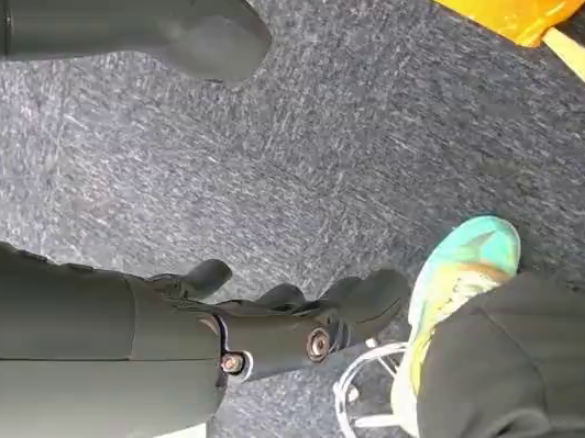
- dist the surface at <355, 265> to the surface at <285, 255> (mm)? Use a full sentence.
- The Euclidean distance from the surface at <355, 265> to the surface at <285, 255> measures 117 millimeters.
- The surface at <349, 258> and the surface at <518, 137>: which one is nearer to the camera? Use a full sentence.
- Of the surface at <518, 137> and the surface at <349, 258>, the one nearer the lens is the surface at <518, 137>.
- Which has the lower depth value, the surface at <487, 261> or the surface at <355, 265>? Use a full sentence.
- Out of the surface at <487, 261> and the surface at <355, 265>, closest to the camera is the surface at <487, 261>.
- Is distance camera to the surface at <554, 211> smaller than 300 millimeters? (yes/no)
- No.
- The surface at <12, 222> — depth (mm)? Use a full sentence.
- Measured from the camera, the surface at <12, 222> is 989 millimeters away.
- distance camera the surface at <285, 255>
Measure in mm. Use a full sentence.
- The camera is separated from the surface at <285, 255> by 782 millimeters.
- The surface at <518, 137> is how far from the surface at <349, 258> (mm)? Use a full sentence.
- A string stretched from the surface at <349, 258> to the surface at <518, 137> would measure 293 millimeters.
